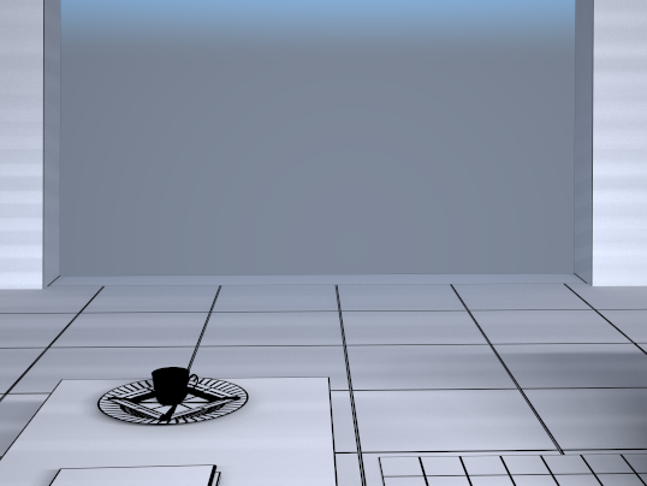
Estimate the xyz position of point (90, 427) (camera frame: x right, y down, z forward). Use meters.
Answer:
(-0.49, 0.38, 2.34)

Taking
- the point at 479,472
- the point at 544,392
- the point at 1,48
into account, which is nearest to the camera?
the point at 479,472

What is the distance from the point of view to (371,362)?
4.23 meters

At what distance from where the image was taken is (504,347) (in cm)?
445

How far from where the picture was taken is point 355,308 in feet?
16.8

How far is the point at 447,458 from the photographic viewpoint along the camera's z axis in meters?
3.23

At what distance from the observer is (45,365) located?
4.22 m

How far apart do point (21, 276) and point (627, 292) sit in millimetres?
3090

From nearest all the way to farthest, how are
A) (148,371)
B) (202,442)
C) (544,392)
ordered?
(202,442) < (544,392) < (148,371)

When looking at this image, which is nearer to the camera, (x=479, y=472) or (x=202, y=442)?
(x=202, y=442)

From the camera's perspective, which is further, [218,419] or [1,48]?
[1,48]

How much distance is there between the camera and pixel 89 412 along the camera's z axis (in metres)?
2.44

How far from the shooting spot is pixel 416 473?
3127 mm

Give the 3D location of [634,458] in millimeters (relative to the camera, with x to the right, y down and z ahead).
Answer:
(913, 624, 3226)

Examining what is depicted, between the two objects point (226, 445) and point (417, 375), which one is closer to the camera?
point (226, 445)

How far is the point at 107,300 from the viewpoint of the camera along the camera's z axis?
5.32m

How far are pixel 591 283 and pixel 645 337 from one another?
1.05 metres

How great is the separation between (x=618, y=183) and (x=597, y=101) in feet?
1.46

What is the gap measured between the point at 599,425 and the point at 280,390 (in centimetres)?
138

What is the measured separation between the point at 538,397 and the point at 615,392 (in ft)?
0.94

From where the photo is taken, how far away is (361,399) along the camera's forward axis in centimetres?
378

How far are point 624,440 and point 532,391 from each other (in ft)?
1.74

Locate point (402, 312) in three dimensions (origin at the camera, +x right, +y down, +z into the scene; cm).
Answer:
(37, 32, 506)
